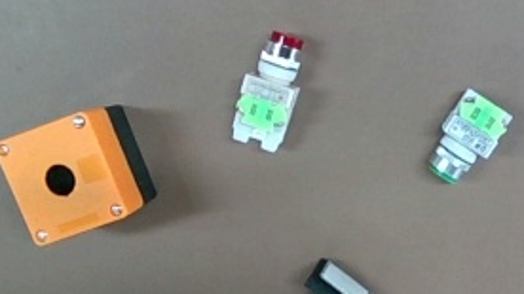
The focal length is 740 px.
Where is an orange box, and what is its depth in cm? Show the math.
Location: (78, 175)
Edges: (14, 196), (137, 152)
Size in the image = √((137 − 14)² + (196 − 152)²) = 131 px
Physical size ≈ 8.8 cm
Depth = focal length × physical size ÷ size in the image = 740 × 8.8 ÷ 131 = 49.7 cm
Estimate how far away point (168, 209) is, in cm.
56.3
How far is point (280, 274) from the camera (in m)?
0.57
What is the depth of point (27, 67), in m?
0.55
